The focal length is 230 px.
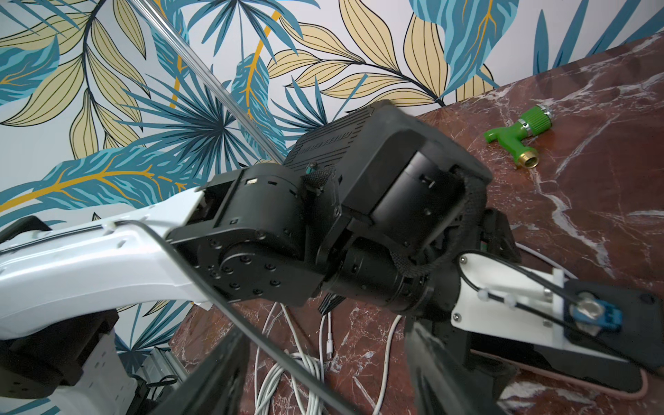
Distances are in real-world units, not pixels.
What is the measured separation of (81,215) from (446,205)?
0.827 metres

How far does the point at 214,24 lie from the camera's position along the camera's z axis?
0.685 m

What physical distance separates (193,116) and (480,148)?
84.9 cm

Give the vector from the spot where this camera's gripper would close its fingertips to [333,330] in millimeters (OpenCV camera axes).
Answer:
(11, 135, 274)

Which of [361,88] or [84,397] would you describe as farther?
[361,88]

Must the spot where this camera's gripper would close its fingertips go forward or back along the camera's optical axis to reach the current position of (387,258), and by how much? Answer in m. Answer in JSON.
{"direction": "forward", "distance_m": 0.063}

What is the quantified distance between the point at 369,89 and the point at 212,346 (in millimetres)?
709

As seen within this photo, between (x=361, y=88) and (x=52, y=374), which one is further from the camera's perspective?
(x=361, y=88)

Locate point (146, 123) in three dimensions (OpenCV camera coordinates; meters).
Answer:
(-0.543, -0.225, 0.701)

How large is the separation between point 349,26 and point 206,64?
1.797ft

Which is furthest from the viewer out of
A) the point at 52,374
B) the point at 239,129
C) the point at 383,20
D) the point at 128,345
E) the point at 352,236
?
the point at 239,129

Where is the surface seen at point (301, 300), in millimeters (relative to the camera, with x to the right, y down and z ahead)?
(-16, 56, 147)

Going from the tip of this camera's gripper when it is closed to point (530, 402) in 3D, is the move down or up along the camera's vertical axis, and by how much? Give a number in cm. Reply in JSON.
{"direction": "down", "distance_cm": 11.4}

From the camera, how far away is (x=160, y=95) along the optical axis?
732 mm

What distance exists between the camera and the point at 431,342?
0.261 feet

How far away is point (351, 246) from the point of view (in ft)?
0.489

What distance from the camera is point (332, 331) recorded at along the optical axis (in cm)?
36.9

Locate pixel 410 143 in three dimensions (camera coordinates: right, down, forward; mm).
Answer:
(40, -27, 110)

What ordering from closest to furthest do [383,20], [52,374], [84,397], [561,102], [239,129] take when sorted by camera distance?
[52,374] < [84,397] < [561,102] < [383,20] < [239,129]

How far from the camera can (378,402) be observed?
252 millimetres

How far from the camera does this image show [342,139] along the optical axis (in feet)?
2.005

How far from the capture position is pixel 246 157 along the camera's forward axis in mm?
942

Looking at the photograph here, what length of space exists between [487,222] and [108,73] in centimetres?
93.1

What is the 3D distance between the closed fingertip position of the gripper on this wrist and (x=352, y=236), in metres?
0.058

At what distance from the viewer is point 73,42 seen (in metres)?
0.594

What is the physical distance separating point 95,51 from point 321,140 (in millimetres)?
646

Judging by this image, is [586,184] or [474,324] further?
[586,184]
